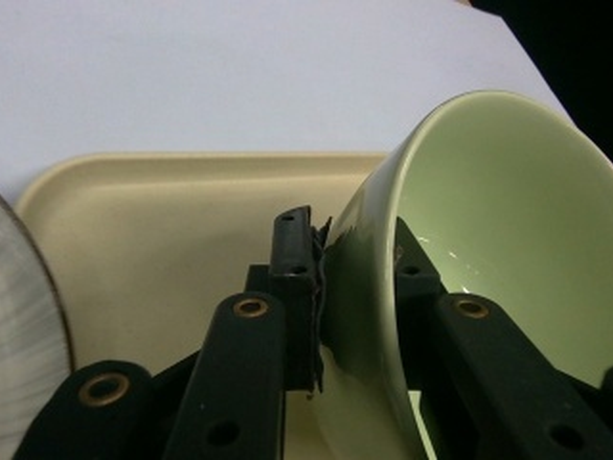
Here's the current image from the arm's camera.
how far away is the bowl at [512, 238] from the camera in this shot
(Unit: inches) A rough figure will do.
7 inches

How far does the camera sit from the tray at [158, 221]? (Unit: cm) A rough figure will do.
16 centimetres

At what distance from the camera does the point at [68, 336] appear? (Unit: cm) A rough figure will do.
11 centimetres

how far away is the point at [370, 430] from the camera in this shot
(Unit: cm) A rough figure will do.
8 centimetres

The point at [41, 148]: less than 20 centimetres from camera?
Yes

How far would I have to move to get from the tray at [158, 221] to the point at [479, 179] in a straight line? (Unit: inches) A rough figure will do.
5 inches

